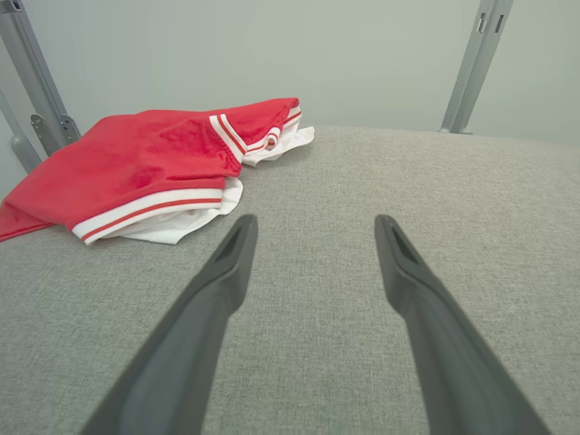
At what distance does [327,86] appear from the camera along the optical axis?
0.632 meters

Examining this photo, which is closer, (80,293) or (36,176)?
(80,293)

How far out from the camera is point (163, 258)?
21.5 centimetres

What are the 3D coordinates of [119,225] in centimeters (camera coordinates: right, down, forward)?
(-12.4, 0.6, 22.0)

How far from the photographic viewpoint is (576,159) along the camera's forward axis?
33.5 centimetres

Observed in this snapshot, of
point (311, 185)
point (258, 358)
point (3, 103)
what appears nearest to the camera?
point (258, 358)

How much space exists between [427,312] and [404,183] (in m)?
0.225

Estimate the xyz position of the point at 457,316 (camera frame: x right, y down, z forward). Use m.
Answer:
(0.040, 0.024, 0.069)

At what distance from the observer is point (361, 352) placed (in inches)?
6.49

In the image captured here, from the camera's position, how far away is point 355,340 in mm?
170

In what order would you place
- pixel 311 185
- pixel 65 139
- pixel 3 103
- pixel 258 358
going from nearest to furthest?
pixel 258 358
pixel 311 185
pixel 3 103
pixel 65 139

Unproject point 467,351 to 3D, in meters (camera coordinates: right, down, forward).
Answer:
(0.038, 0.029, 0.062)

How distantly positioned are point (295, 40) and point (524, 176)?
1.580 feet

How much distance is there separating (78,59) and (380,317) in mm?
756

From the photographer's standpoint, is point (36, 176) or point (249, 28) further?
point (249, 28)

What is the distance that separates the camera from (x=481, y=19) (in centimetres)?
54.2

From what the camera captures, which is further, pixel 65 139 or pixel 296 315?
pixel 65 139

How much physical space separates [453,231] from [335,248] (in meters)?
0.098

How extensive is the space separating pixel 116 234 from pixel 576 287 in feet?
1.101

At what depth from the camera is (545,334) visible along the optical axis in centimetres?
16.8

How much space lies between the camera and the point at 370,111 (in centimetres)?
66.3

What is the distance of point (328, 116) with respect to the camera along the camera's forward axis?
2.211 feet

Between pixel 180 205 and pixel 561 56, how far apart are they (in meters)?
0.836
